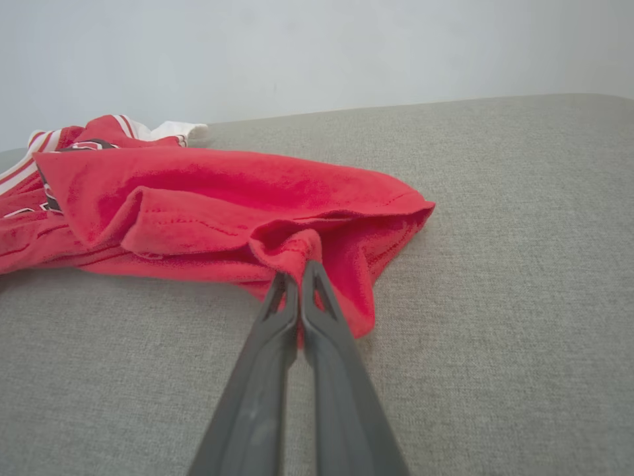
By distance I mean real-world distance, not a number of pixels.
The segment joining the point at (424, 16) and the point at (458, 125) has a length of 27 cm.
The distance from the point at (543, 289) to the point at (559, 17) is 50 cm.
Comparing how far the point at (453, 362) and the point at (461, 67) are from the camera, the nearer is the point at (453, 362).
